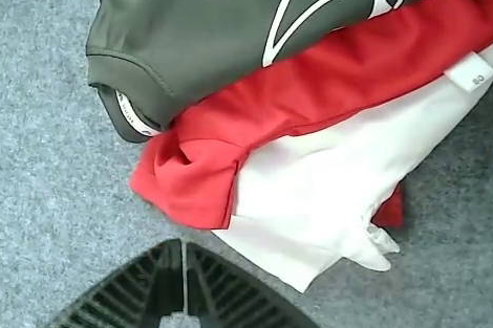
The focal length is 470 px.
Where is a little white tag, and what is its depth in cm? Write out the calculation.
Pixel: (473, 71)
Endpoints: (462, 60), (480, 86)
Span in the image = √((480 - 462)² + (86 - 60)²) = 32 px
Real span ≈ 1.5 cm
Distance from the camera = focal length × real span / span in the image = 470 × 1.5 / 32 = 22.0 cm
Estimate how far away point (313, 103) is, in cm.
23.1
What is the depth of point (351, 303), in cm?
28.0
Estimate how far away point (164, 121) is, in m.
0.256
